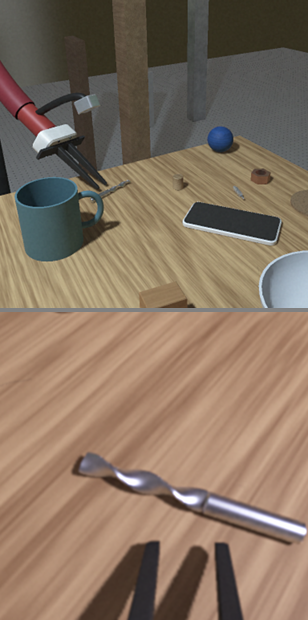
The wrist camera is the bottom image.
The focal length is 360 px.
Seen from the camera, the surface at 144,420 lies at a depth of 6.5 in.
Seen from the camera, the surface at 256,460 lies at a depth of 6.4 in.
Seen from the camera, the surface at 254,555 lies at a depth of 5.7 in.
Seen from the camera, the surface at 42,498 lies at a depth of 5.9 in.
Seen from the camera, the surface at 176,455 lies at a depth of 6.3 in.
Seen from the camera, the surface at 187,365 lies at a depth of 7.1 in.
